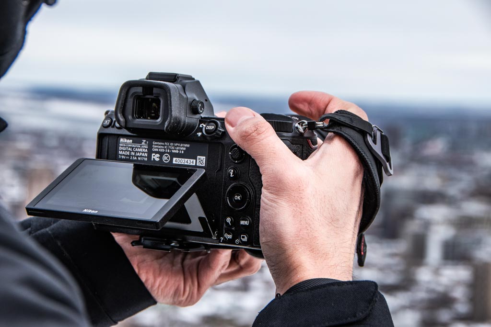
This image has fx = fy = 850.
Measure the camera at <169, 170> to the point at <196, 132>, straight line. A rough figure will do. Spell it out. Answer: Twenty-eight millimetres.
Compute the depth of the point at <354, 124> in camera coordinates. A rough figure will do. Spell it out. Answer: Four hundred sixty-two millimetres.
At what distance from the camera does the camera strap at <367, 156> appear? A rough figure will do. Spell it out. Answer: Four hundred fifty-nine millimetres.
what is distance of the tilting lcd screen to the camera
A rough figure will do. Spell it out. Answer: Four hundred eighty-four millimetres.
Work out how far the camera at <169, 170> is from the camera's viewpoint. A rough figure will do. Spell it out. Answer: Four hundred ninety-five millimetres.
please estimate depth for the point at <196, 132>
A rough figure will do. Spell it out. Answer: Five hundred one millimetres.
